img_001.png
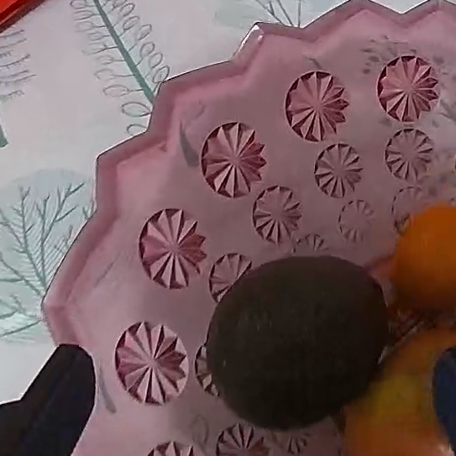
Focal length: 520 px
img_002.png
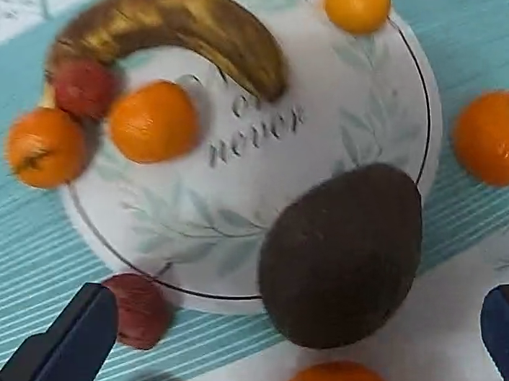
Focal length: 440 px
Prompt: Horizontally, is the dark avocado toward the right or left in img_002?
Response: Right

